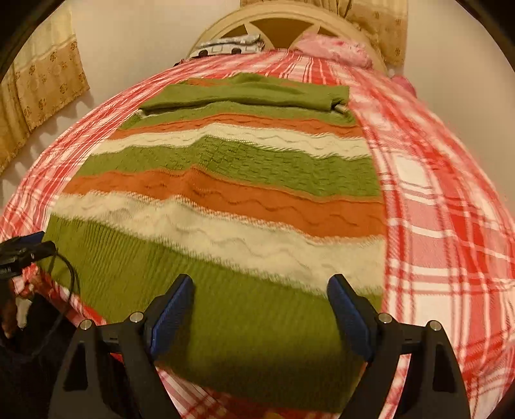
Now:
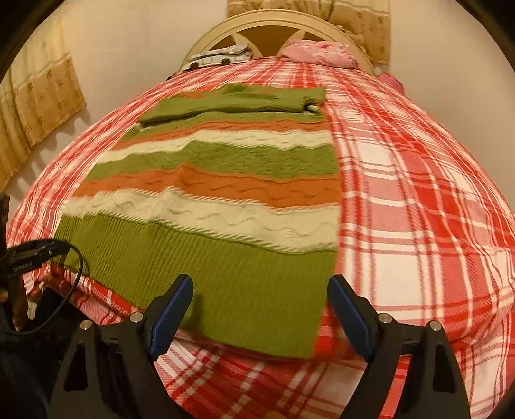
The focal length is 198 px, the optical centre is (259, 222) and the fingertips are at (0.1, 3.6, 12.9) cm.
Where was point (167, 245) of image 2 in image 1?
[174, 275]
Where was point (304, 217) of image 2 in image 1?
[348, 253]
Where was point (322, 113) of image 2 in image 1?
[352, 116]
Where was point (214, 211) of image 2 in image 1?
[235, 235]
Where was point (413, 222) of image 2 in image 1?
[450, 257]
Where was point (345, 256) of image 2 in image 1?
[389, 299]
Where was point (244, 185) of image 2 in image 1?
[273, 201]
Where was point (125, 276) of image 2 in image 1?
[122, 305]
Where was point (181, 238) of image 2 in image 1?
[193, 268]
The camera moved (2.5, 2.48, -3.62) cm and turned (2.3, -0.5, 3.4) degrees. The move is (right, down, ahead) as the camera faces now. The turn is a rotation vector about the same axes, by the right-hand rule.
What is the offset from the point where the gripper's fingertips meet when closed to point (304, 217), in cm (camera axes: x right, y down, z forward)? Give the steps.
Match in image 1: (348, 253)
Lens distortion: too large to triangulate
Depth ≈ 15.5 cm
Right of the camera = (x − centre x) × depth ÷ focal length = (304 − 259) × 15.5 ÷ 198 = 3.5 cm
Down from the camera = (y − centre y) × depth ÷ focal length = (217 − 222) × 15.5 ÷ 198 = -0.4 cm
Offset = (right, down, depth) − fingertips = (3.5, -0.4, 15.5) − (0.1, 3.6, 12.9) = (3.4, -4.0, 2.6) cm
Between the fingers? no
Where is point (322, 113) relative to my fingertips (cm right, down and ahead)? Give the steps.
Match in image 1: (352, 116)
Lens distortion: too large to triangulate
Depth ≈ 26.8 cm
Right of the camera ≈ 9.9 cm
Down from the camera ≈ -17.2 cm
Offset = (right, down, depth) − fingertips = (9.9, -17.2, 26.8) − (0.1, 3.6, 12.9) = (9.8, -20.8, 13.9) cm
Between the fingers? no
